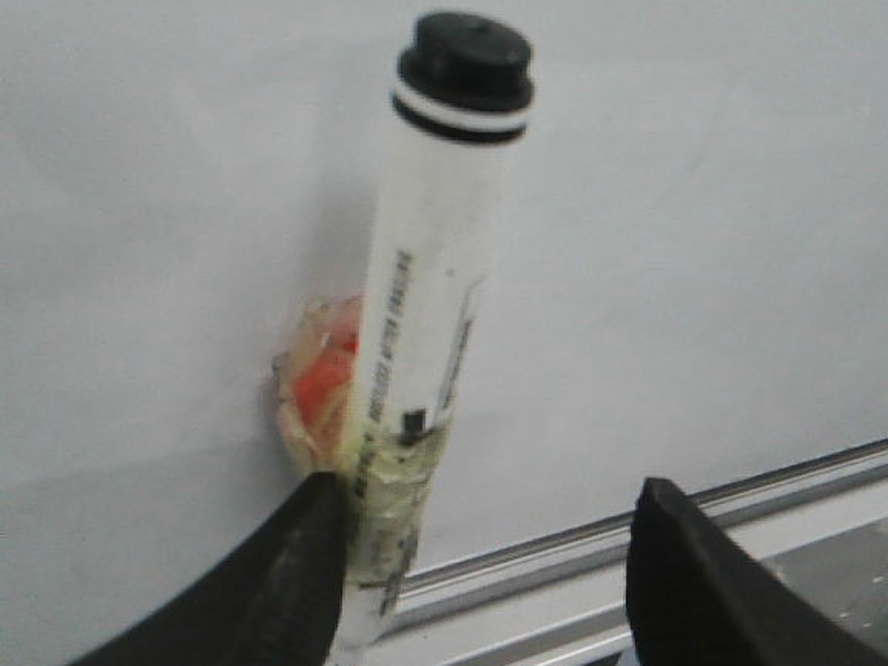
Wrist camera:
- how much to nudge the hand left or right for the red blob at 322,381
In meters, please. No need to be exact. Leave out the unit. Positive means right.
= -0.03
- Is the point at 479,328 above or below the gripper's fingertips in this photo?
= above
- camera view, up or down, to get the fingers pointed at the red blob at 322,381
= up
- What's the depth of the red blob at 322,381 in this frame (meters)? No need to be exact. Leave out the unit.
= 0.12
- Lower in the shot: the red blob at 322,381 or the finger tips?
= the finger tips
